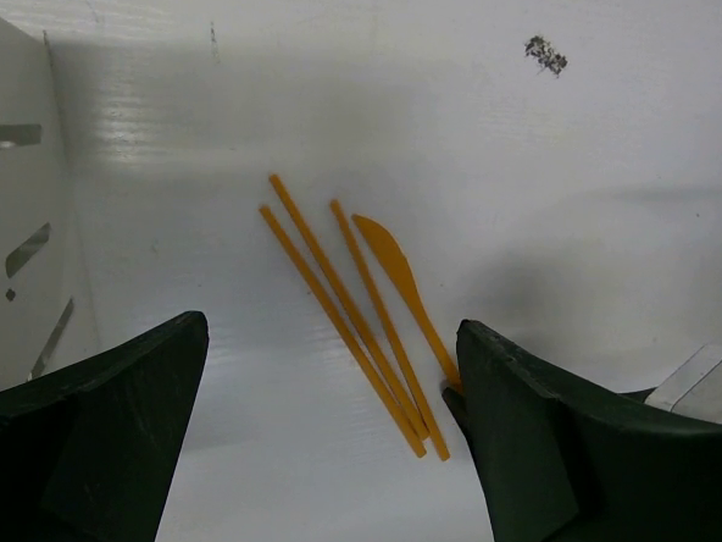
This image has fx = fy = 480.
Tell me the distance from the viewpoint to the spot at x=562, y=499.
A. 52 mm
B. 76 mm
B
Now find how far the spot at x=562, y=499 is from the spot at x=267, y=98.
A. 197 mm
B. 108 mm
A
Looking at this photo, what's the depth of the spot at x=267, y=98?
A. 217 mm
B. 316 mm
A
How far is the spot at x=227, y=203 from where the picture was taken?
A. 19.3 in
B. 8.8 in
B
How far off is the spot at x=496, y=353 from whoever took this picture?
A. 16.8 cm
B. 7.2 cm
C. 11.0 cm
C
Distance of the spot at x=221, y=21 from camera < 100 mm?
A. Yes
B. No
B
